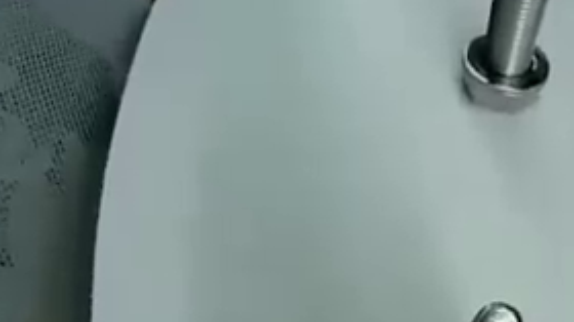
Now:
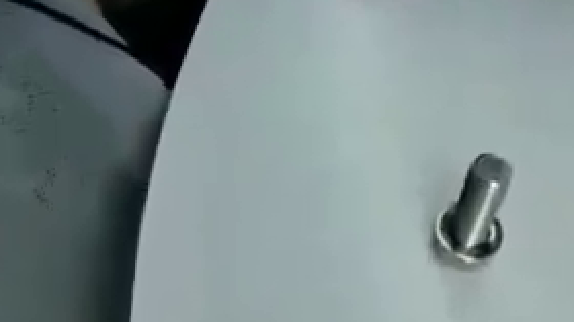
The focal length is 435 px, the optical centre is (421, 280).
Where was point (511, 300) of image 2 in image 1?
[566, 146]
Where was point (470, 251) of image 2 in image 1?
[510, 81]
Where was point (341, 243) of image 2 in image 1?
[344, 96]
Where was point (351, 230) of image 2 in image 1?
[357, 83]
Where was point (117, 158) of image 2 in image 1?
[94, 67]
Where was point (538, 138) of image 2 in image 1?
out of view
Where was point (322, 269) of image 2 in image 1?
[322, 126]
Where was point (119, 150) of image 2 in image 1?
[97, 59]
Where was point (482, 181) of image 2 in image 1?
out of view
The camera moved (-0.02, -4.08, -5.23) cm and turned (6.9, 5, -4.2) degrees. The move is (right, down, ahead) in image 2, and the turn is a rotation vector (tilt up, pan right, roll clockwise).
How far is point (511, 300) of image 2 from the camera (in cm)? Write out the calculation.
In image 1: (566, 146)
Lens distortion: too large to triangulate
Depth: about 22.7 cm
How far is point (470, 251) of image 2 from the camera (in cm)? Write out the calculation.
In image 1: (510, 81)
Lens distortion: too large to triangulate
Depth: about 21.9 cm
